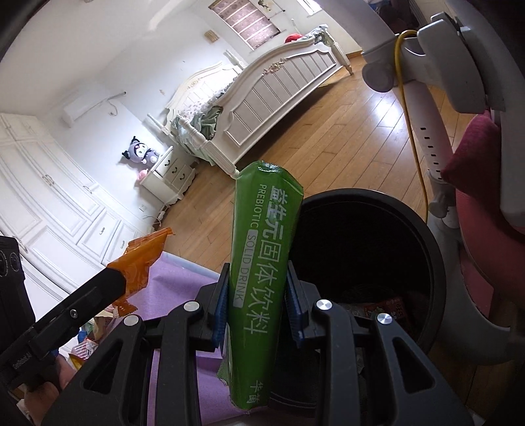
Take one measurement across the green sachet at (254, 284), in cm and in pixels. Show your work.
Physical span: about 2.9 cm
Edges: (229, 283), (284, 287)
Span in pixels = sqrt((284 - 229)^2 + (287 - 283)^2) = 55 px
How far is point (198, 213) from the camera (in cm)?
186.4
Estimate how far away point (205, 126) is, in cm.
137.1
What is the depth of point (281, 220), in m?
0.118
